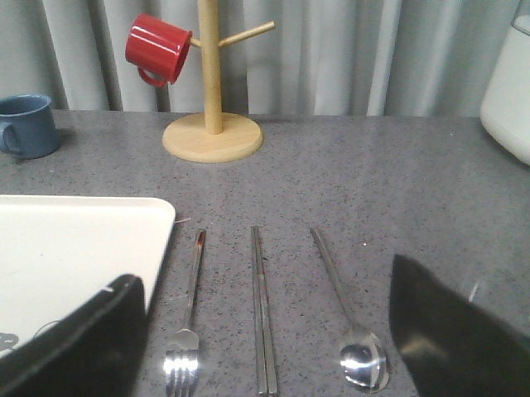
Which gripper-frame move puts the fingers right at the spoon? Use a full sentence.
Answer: Expressed in the hand's own frame, the displacement to the spoon is 7.4 cm to the right, 16.3 cm down and 15.6 cm forward.
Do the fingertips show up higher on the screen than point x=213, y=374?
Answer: Yes.
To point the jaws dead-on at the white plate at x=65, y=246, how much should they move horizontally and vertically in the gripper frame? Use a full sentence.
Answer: It's 20.3 cm to the left and 12.8 cm down in the gripper's frame.
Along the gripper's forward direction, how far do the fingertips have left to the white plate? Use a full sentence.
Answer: Only counting the approach direction, the white plate is forward of the fingertip plane by 26.7 cm.
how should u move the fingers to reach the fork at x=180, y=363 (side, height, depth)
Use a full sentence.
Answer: To land the fingertips on the fork at x=180, y=363, translate the gripper 6.5 cm to the left, 15.8 cm down and 14.2 cm forward.
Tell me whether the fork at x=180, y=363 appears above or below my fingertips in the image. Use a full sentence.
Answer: In the image, the fork at x=180, y=363 is below the fingertips.
